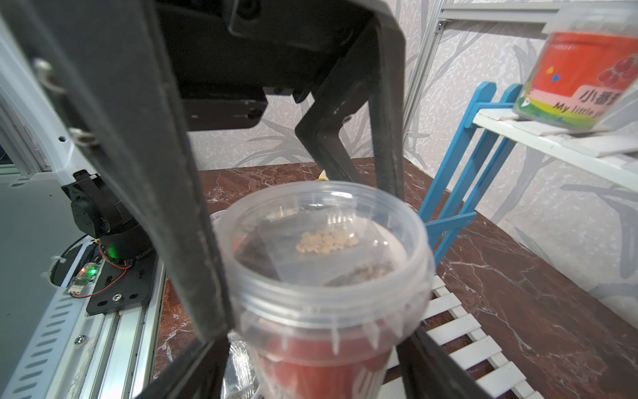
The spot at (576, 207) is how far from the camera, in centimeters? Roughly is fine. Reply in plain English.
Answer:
Seen from the camera, the spot at (576, 207) lies at a depth of 44cm.
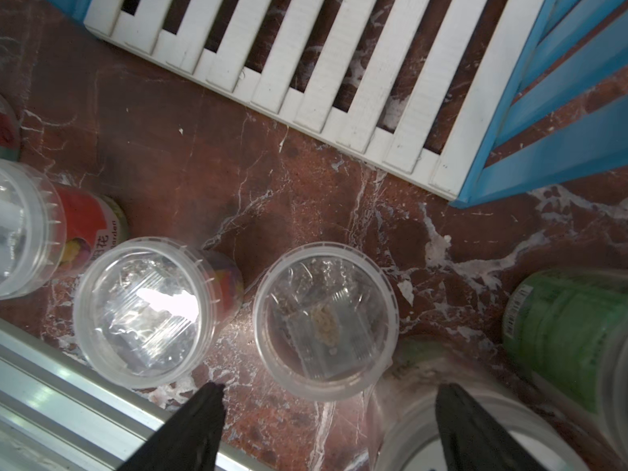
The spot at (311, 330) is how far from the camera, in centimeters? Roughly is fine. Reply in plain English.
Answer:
Seen from the camera, the spot at (311, 330) lies at a depth of 13cm.
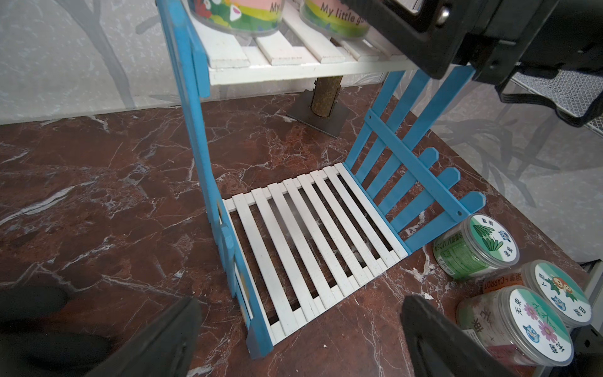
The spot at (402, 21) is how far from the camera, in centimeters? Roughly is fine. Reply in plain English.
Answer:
Seen from the camera, the spot at (402, 21) lies at a depth of 11cm.
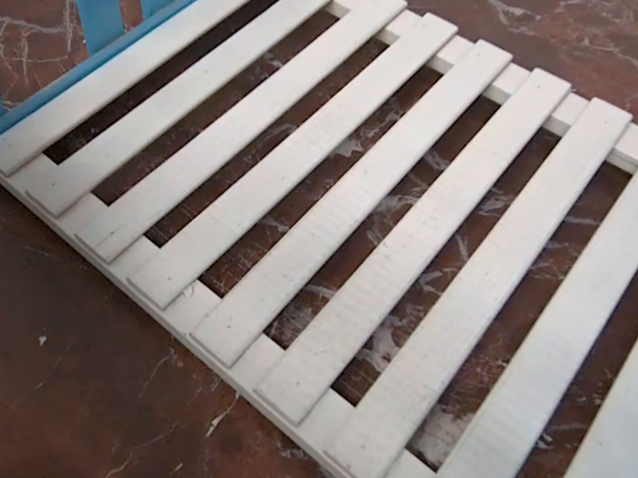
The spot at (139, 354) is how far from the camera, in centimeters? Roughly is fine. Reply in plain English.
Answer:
Seen from the camera, the spot at (139, 354) lies at a depth of 23cm.
